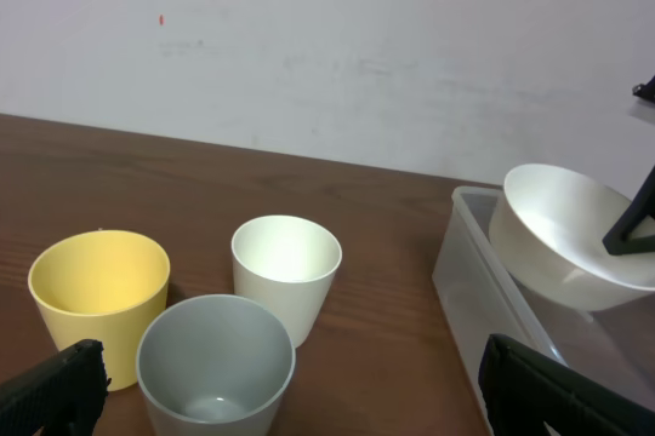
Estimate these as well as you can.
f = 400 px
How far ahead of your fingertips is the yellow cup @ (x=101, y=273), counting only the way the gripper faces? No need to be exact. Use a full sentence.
The fingertips would come level with the yellow cup @ (x=101, y=273) after a forward move of 15 centimeters.

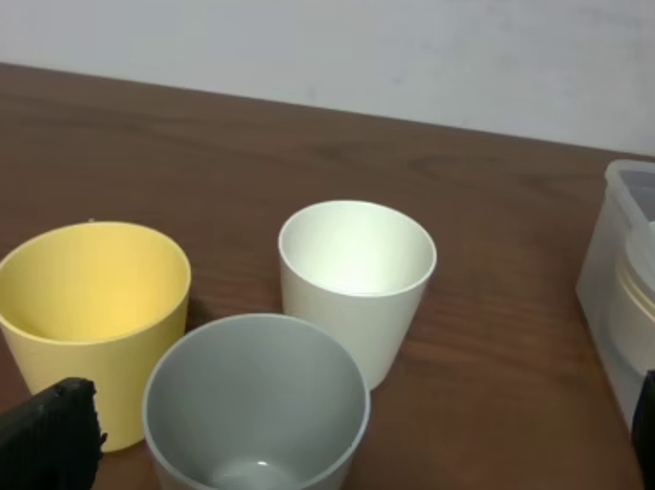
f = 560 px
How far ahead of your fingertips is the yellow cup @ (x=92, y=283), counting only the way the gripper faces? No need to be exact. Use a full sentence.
The fingertips would come level with the yellow cup @ (x=92, y=283) after a forward move of 15 centimeters.

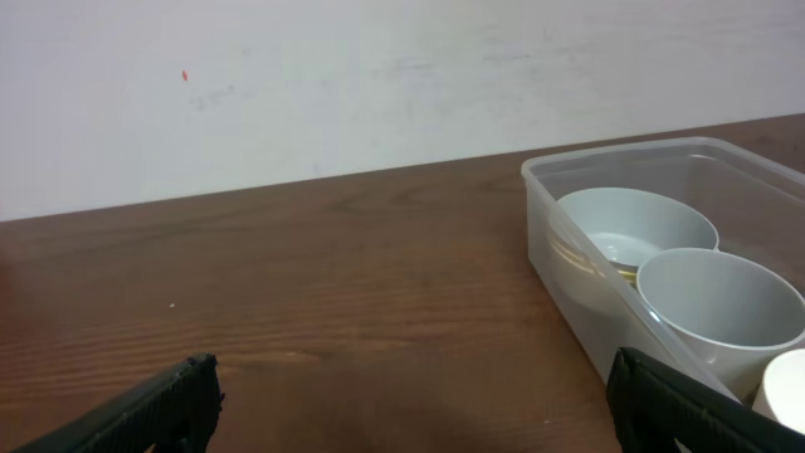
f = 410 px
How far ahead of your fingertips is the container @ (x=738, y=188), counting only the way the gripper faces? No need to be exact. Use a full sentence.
The fingertips would come level with the container @ (x=738, y=188) after a forward move of 24 centimeters.

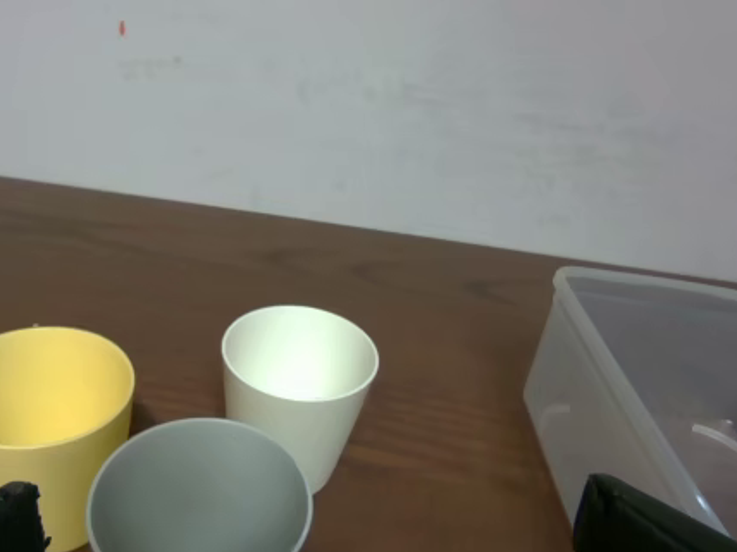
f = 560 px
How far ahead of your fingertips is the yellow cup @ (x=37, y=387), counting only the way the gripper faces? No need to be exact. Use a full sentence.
The fingertips would come level with the yellow cup @ (x=37, y=387) after a forward move of 15 centimeters.

